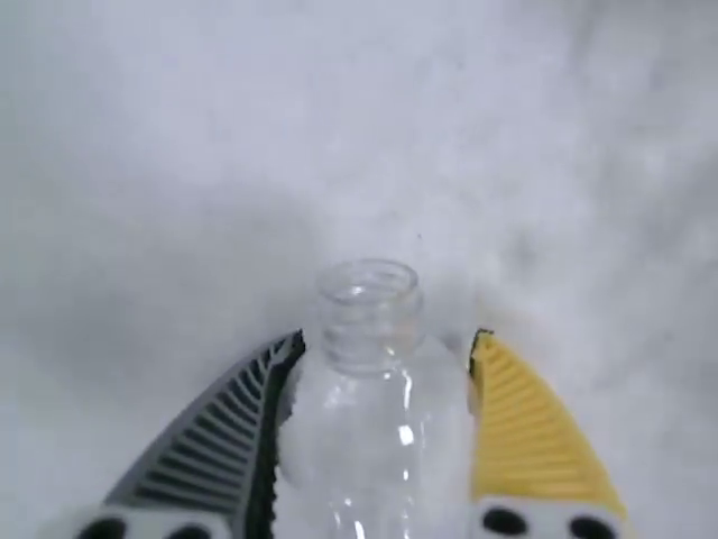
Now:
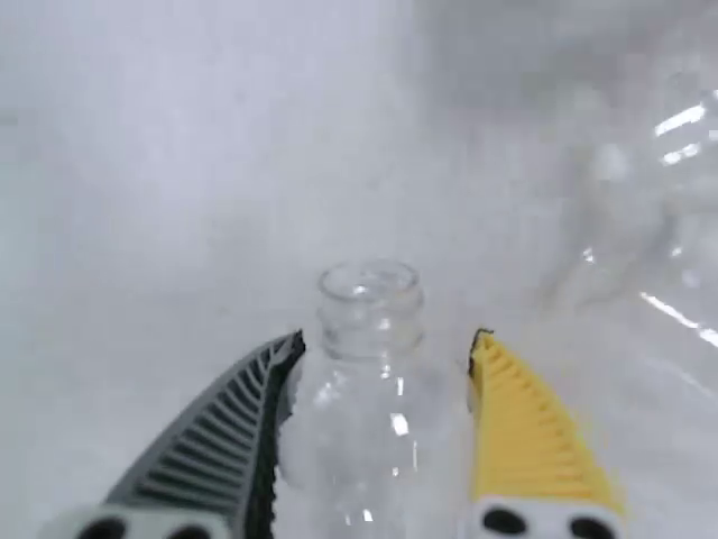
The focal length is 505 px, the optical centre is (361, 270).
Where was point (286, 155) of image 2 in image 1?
[309, 47]
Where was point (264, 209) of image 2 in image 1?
[274, 117]
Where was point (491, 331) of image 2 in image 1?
moved
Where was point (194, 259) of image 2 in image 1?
[180, 174]
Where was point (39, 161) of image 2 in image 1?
out of view
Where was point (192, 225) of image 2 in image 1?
[179, 128]
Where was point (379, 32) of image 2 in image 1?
out of view
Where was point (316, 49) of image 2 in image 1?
out of view
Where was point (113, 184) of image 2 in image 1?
[76, 64]
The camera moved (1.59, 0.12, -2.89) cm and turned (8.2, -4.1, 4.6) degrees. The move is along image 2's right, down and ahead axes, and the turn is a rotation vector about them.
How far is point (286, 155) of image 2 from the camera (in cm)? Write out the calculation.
Same point in image 1: (309, 47)
Lens distortion: small
Corrected for the turn = (309, 47) rotated by (-8.2, 4.1, -4.6) degrees = (333, 133)
Disparity in x = 333 − 286 = 47 px
Pixels from centre = 333 − 361 = -28 px
Depth = (focal length × move right − pixels from centre × move ahead) / disparity = (505 × 1.59 − (-28) × (-2.89)) / 47 = (802.95 − 80.92) / 47 = 722.03 / 47 = 15.4 cm
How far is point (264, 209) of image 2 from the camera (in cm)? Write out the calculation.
Same point in image 1: (274, 117)
Lens distortion: small
Corrected for the turn = (274, 117) rotated by (-8.2, 4.1, -4.6) degrees = (304, 200)
Disparity in x = 304 − 264 = 40 px
Pixels from centre = 304 − 361 = -57 px
Depth = (focal length × move right − pixels from centre × move ahead) / disparity = (505 × 1.59 − (-57) × (-2.89)) / 40 = (802.95 − 164.73) / 40 = 638.22 / 40 = 16.0 cm
